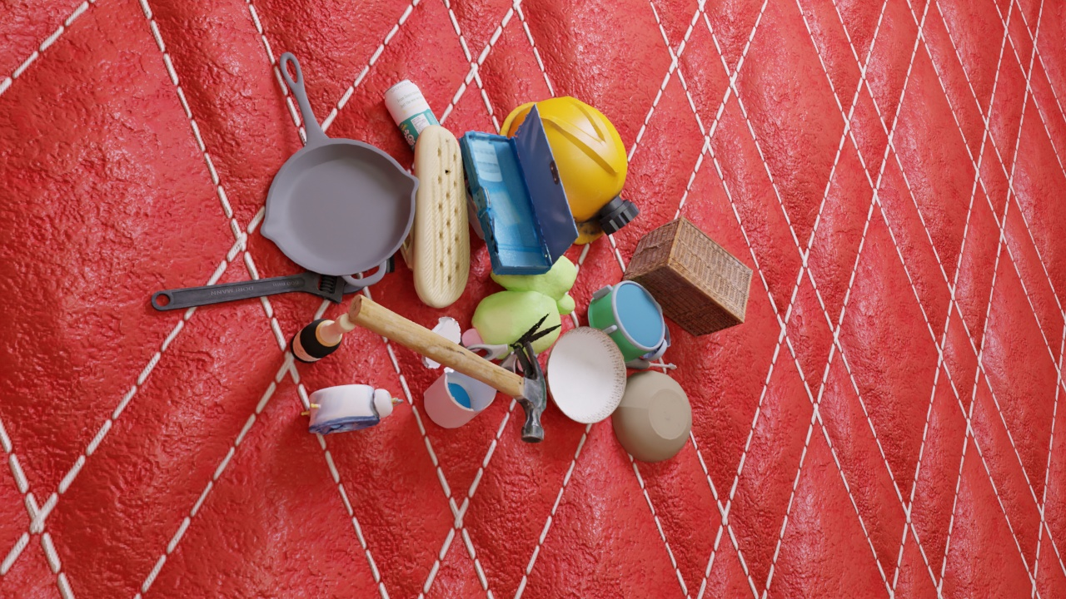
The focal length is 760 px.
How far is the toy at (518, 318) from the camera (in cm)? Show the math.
Edges: (563, 256), (511, 370)
Actual size ≈ 18.6 cm
Size in the image = √((563 − 511)² + (370 − 256)²) = 125 px
Depth = focal length × actual size ÷ size in the image = 760 × 18.6 ÷ 125 = 113.1 cm
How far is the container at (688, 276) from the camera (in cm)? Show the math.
Edges: (640, 239), (744, 321)
Actual size ≈ 22.6 cm
Size in the image = √((744 − 640)² + (321 − 239)²) = 132 px
Depth = focal length × actual size ÷ size in the image = 760 × 22.6 ÷ 132 = 130.1 cm
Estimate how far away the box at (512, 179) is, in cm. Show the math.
Edges: (498, 135), (542, 274)
Actual size ≈ 20.5 cm
Size in the image = √((542 − 498)² + (274 − 135)²) = 146 px
Depth = focal length × actual size ÷ size in the image = 760 × 20.5 ÷ 146 = 106.7 cm
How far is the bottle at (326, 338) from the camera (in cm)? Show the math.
Edges: (293, 355), (349, 320)
Actual size ≈ 8.0 cm
Size in the image = √((349 − 293)² + (355 − 320)²) = 66 px
Depth = focal length × actual size ÷ size in the image = 760 × 8.0 ÷ 66 = 92.1 cm
